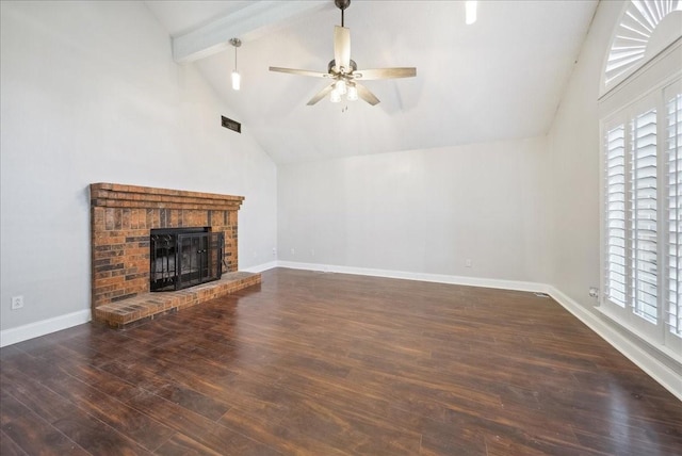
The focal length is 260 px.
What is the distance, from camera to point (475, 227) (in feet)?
14.4

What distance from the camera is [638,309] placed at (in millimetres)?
2061

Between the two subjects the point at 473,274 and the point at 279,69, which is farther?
the point at 473,274

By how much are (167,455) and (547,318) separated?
3.57 meters

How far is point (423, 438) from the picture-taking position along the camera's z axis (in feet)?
4.42

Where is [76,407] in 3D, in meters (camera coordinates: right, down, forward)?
(-1.58, 1.07, 1.58)

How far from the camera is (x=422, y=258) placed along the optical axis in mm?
4754

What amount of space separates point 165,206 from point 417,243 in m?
4.00

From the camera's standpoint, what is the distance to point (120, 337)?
2514 mm

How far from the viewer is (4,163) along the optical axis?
93.4 inches

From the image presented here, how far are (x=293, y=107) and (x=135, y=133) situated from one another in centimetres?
227

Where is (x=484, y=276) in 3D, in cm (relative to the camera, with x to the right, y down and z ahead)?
(236, 80, 434)

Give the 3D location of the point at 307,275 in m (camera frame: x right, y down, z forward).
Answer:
(-0.65, 0.92, 5.14)

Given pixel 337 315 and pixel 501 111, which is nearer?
pixel 337 315

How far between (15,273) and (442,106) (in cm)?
521

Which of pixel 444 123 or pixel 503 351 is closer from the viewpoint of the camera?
pixel 503 351

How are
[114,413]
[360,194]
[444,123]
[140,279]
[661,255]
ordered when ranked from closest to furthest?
[114,413]
[661,255]
[140,279]
[444,123]
[360,194]

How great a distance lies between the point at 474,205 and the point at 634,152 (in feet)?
7.65

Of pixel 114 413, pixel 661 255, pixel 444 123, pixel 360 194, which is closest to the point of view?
pixel 114 413

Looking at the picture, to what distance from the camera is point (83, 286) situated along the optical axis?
2.90 m

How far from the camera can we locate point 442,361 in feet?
6.79

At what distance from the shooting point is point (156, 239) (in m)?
3.54

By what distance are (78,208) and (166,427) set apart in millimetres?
2714
